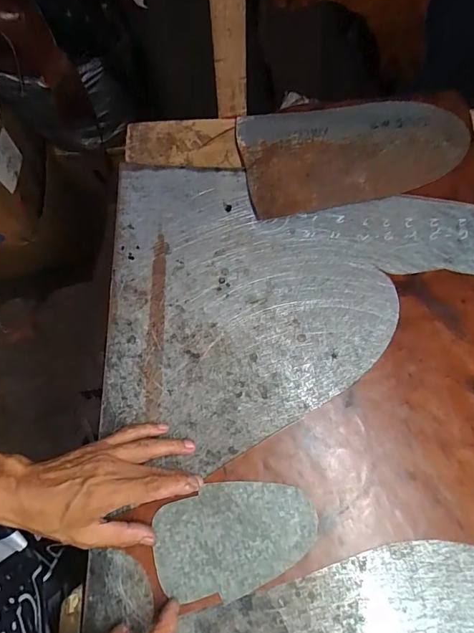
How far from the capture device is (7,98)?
1.132m

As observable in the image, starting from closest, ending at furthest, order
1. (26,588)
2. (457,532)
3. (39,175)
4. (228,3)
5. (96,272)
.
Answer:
(26,588), (457,532), (228,3), (39,175), (96,272)

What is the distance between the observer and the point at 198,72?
45.99 inches

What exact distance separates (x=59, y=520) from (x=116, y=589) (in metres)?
0.089

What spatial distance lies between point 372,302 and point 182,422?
0.816 feet

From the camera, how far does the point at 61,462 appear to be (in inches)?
14.50

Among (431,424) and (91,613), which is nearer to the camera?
(91,613)

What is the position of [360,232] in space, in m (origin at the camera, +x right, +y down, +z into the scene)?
(0.149, -0.101, 0.492)

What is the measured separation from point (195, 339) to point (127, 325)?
0.078 meters

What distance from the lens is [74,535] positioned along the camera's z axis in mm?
347

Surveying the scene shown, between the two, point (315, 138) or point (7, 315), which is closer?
point (315, 138)

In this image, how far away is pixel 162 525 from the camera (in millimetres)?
383

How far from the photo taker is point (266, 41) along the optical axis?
1.174 meters

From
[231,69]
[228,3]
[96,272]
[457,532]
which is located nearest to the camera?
[457,532]

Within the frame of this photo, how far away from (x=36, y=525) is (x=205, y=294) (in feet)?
0.892

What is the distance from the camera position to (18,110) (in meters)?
1.169

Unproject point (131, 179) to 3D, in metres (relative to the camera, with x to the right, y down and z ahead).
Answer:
(-0.131, -0.170, 0.509)

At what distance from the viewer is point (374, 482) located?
15.64 inches

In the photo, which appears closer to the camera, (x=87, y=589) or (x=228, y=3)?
(x=87, y=589)

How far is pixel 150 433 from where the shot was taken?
403 mm

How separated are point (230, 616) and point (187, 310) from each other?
0.297 meters

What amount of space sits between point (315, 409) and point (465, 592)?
20.8cm

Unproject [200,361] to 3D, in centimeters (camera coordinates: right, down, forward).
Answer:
(-3.9, 4.9, 44.2)
